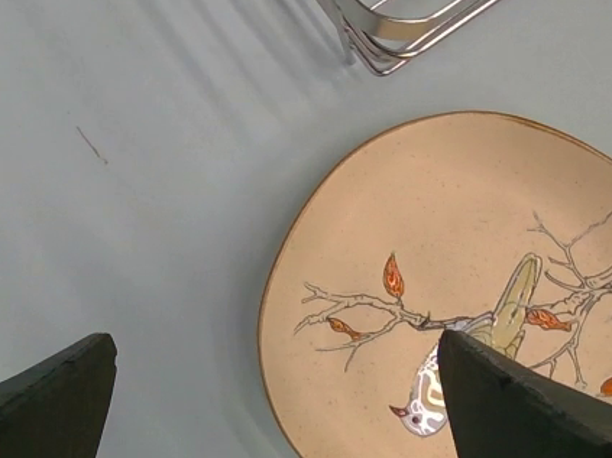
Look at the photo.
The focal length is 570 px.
Give me the range from the camera to the spot at pixel x=232, y=325. Reply in plain English.
Relative to the camera, the spot at pixel x=232, y=325 sits at a depth of 28.5 centimetres.

Looking at this photo, what's the depth of the spot at pixel x=473, y=120? Reply in plain English.
The camera sees the spot at pixel x=473, y=120 at a depth of 27.1 centimetres.

Find the distance between the spot at pixel x=376, y=57 and the camera. Reply in plain English.
The spot at pixel x=376, y=57 has a depth from the camera of 26.2 centimetres.

